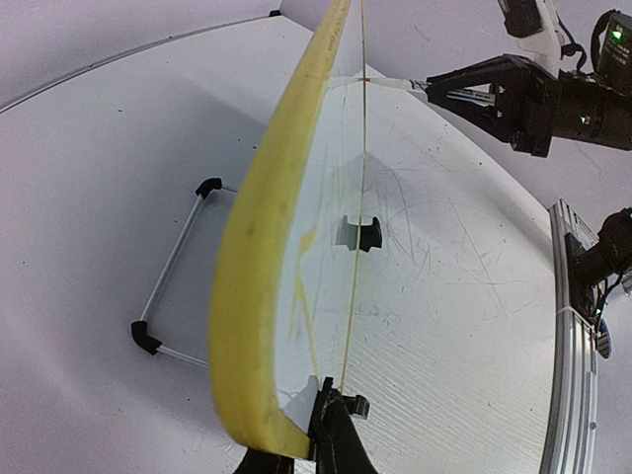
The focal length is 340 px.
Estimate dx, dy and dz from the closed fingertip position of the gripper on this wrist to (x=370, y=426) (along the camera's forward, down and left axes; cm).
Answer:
(13.2, 9.8, -4.8)

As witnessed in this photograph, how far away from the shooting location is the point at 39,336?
17.3cm

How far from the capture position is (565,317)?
391 millimetres

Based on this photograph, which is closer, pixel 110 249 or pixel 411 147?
pixel 110 249

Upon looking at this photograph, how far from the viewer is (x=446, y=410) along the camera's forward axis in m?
0.253

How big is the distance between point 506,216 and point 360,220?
29.8 centimetres

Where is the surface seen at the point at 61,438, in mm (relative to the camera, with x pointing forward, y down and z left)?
(144, 131, 155)

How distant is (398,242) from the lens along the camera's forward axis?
347 mm

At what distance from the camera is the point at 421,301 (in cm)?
31.3

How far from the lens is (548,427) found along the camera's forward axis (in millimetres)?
278

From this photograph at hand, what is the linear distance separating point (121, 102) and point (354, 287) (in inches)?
12.48

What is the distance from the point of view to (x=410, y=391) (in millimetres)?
254

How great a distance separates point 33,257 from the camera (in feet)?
0.651

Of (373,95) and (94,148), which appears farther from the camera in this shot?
(373,95)

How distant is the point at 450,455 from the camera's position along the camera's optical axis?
0.748ft

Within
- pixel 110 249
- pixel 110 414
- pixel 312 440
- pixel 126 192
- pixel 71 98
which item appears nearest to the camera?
pixel 312 440

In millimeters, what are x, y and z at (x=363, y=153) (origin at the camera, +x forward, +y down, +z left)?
(414, -98, -71)

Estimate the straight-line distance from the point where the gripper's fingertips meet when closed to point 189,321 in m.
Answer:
0.157

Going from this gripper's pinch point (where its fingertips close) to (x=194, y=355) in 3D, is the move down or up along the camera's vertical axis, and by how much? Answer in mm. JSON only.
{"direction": "down", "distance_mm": 34}

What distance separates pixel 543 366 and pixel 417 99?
50.9 cm

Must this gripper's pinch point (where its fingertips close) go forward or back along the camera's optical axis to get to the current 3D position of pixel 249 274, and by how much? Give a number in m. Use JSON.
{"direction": "back", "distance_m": 0.041}

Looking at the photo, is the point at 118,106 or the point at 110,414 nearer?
the point at 110,414

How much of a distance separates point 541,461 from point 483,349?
0.162 meters

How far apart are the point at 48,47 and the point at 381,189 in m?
0.450

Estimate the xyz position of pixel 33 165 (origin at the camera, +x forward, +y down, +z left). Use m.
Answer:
(0.236, -0.061, 0.255)

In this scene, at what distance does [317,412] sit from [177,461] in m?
0.159

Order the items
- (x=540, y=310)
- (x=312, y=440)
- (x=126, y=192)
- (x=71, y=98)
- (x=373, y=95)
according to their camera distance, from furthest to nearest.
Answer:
1. (x=373, y=95)
2. (x=540, y=310)
3. (x=71, y=98)
4. (x=126, y=192)
5. (x=312, y=440)
